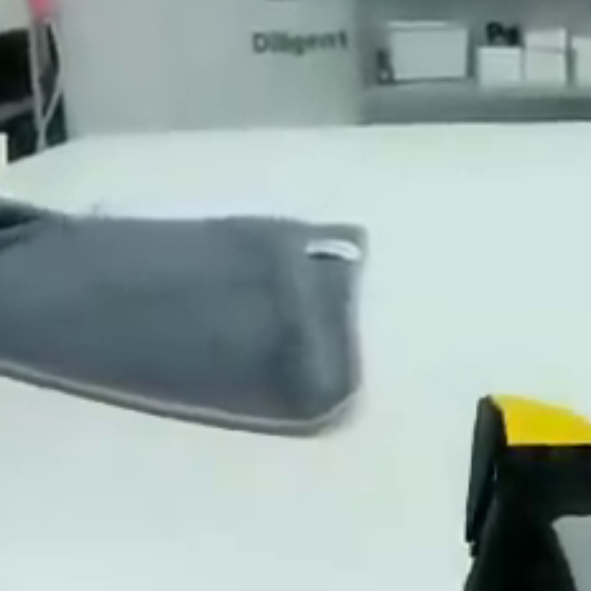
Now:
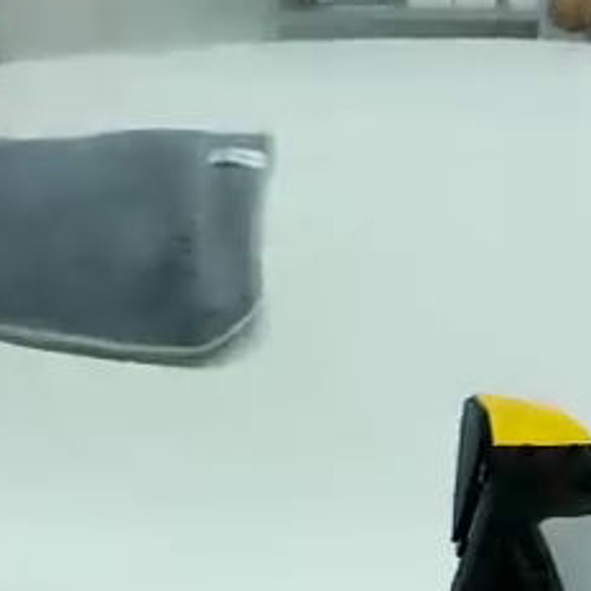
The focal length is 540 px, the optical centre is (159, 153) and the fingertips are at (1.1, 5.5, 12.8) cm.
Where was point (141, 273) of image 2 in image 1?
[247, 351]
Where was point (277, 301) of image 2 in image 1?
[377, 383]
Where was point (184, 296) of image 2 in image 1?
[289, 374]
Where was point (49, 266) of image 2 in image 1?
[159, 338]
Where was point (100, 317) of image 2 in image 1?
[209, 388]
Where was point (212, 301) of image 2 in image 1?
[316, 380]
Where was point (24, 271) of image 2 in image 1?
[134, 342]
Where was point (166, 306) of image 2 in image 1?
[272, 382]
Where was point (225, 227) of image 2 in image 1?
[324, 314]
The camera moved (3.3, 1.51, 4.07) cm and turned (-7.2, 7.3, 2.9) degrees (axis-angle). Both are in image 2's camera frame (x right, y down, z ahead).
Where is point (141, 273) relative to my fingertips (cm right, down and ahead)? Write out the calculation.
Same point in image 1: (247, 351)
Lens distortion: too large to triangulate
Estimated depth ≈ 33.0 cm
Right of the camera ≈ -1.1 cm
Down from the camera ≈ 7.5 cm
From the fingertips = (right, down, depth) - fingertips = (-1.1, 7.5, 33.0) - (1.1, 5.5, 12.8) = (-2.2, 2.0, 20.2) cm
Would the fingertips close on that exact spot? no
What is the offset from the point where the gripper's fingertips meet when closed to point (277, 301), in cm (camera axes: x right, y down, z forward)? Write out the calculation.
Same point in image 1: (377, 383)
Lens distortion: too large to triangulate
Estimated depth ≈ 29.8 cm
Right of the camera ≈ 6.8 cm
Down from the camera ≈ 8.5 cm
From the fingertips = (right, down, depth) - fingertips = (6.8, 8.5, 29.8) - (1.1, 5.5, 12.8) = (5.7, 3.0, 17.0) cm
Would the fingertips close on that exact spot? no
